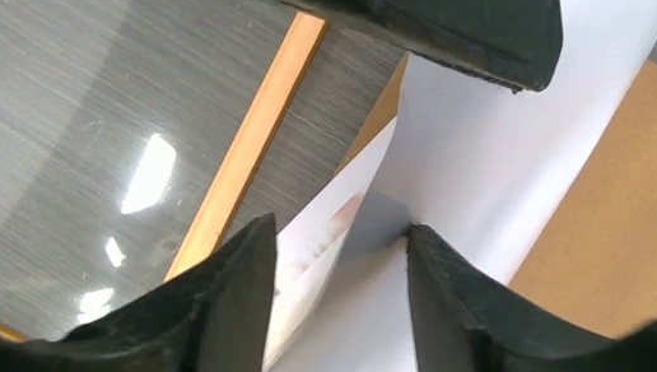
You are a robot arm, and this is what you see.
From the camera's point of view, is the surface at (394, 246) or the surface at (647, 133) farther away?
The surface at (647, 133) is the farther one.

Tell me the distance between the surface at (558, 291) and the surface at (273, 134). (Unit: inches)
Roughly 8.1 inches.

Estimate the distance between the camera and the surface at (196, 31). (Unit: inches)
Roughly 14.0 inches from the viewpoint.

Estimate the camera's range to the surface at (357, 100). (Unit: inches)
I'd say 13.9 inches.

